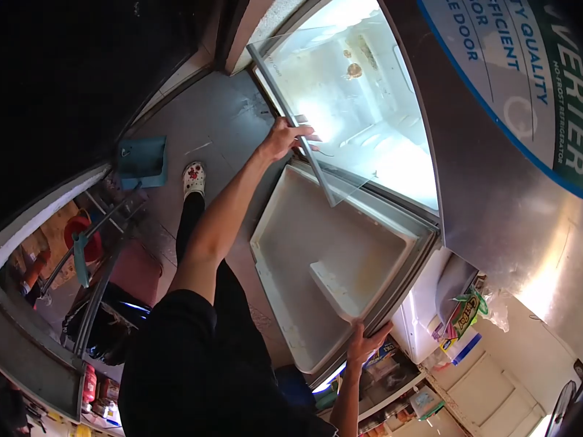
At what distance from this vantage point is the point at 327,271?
2.043 ft

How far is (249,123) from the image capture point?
96.7cm

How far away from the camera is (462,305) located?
42.7 centimetres

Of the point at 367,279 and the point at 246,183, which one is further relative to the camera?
the point at 367,279

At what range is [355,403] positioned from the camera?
35.5 centimetres

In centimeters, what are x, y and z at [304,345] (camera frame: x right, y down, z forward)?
(4.1, 39.4, 61.6)

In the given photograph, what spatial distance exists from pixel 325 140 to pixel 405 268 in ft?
2.37

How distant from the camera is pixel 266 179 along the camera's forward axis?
1179 mm

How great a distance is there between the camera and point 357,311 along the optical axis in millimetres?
473

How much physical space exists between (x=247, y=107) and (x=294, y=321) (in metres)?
0.93

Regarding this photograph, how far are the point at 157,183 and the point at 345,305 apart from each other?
2.932 ft

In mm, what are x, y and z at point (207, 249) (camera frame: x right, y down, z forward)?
(-139, 51, 349)

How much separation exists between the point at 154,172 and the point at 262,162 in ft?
2.23

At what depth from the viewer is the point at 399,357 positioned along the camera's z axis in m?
1.44

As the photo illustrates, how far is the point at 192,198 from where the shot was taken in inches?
37.85

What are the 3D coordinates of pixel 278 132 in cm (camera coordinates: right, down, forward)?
(-2.5, -17.6, 43.7)

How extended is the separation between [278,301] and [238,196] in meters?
0.50

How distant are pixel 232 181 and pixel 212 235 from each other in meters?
0.12

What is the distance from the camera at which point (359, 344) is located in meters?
0.42
